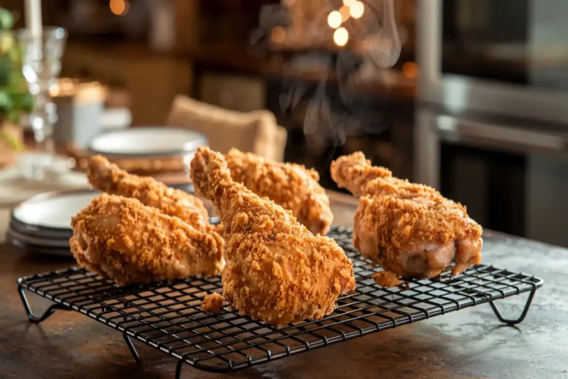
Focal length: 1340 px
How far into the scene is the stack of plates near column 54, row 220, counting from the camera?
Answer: Close to 163.5 cm.
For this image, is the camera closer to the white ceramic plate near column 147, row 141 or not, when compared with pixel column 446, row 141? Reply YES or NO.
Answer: YES
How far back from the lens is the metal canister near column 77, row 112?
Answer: Roughly 219.7 cm from the viewpoint.
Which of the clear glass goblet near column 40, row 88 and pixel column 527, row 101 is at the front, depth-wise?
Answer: The clear glass goblet near column 40, row 88 is closer to the camera.
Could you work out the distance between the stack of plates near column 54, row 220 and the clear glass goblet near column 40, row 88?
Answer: roughly 36.8 cm
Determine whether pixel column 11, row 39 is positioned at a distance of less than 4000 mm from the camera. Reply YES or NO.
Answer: YES
